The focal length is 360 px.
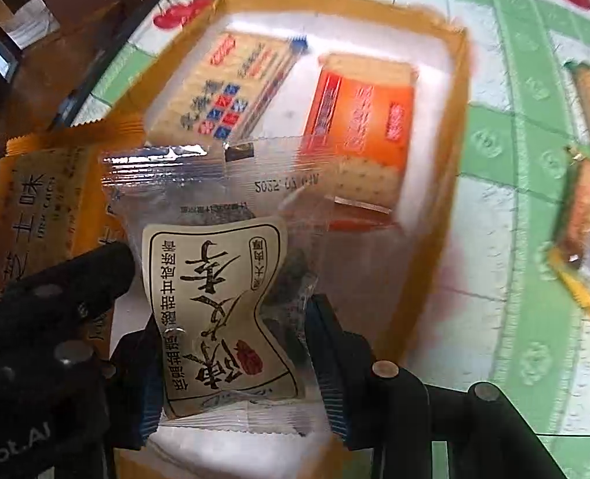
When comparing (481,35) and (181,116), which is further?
(481,35)

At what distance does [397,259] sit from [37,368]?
6.28 inches

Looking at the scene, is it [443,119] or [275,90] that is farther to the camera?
[275,90]

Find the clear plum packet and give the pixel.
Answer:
(220,304)

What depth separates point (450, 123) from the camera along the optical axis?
16.3cm

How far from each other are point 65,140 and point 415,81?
190 mm

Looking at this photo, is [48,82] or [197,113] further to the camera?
[48,82]

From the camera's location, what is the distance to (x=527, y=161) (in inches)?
7.51

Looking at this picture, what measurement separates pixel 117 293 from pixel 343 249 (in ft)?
0.373

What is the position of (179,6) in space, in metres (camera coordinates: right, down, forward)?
(-0.099, -0.214, 0.262)

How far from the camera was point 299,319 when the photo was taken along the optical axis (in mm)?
102

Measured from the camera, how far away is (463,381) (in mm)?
157

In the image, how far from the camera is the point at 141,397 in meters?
0.066

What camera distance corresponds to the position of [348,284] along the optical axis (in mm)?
172

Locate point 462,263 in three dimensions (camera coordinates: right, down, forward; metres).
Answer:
(0.090, 0.014, 0.177)

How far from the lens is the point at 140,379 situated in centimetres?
6.9

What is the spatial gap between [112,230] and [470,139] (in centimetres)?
20.4

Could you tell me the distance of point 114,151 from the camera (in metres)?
0.113
